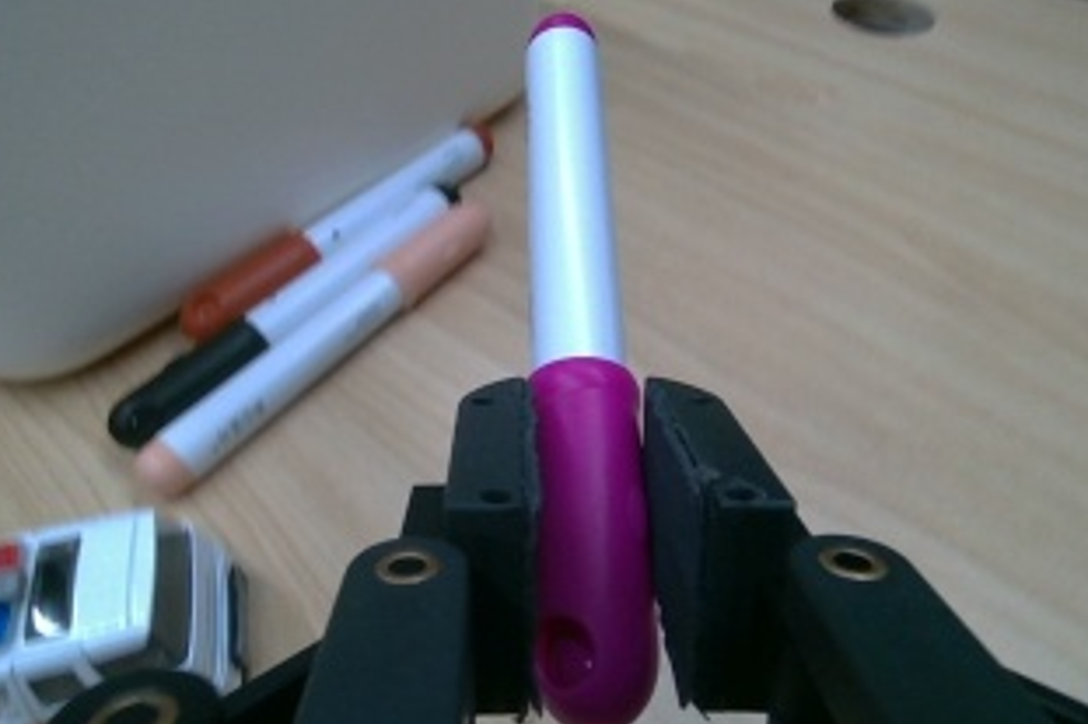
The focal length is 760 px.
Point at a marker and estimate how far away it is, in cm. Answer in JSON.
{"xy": [243, 403], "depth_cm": 20.2}
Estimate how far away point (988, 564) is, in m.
0.185
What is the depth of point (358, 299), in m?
0.226
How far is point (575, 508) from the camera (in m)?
0.089
